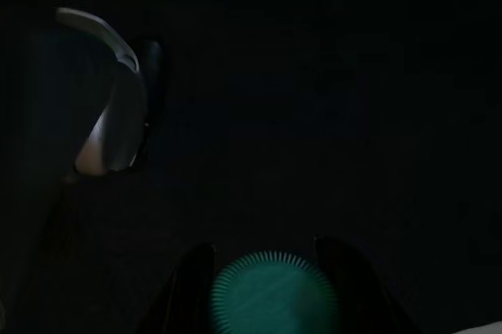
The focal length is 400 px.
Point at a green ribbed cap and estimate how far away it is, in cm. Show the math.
Pixel: (272, 302)
Edge pixels: (211, 329), (336, 329)
Size in the image = 336 - 211 = 125 px
Real size: about 2.5 cm
Depth = focal length * real size / size in the image = 400 * 2.5 / 125 = 8.0 cm
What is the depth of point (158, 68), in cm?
53.2
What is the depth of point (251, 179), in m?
0.586
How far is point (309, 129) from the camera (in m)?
0.579
